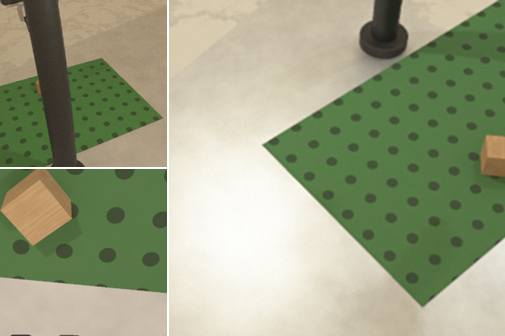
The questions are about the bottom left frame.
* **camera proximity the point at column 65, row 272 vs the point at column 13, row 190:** the point at column 13, row 190
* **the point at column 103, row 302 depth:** 42.1 cm
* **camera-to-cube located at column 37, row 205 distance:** 31.0 cm
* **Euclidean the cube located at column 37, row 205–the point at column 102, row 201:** 7.5 cm
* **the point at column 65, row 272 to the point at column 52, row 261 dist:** 2.0 cm
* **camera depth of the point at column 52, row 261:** 38.8 cm
